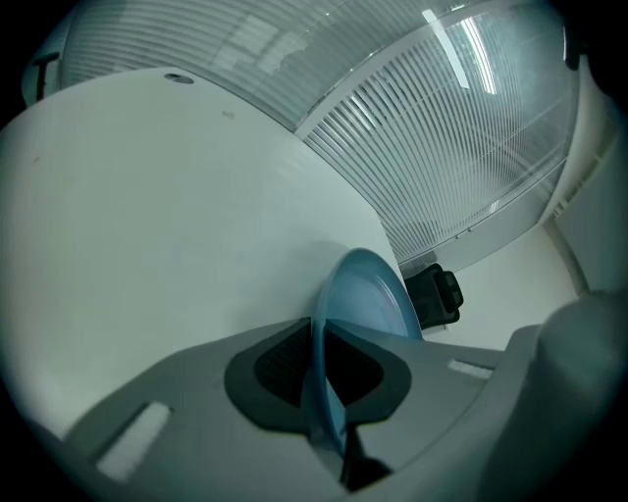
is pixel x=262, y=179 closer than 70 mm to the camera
No.
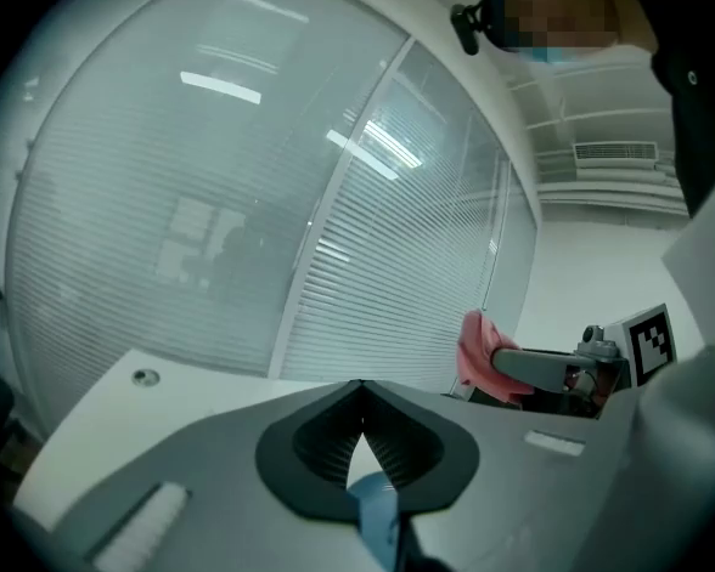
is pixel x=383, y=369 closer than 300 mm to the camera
No.
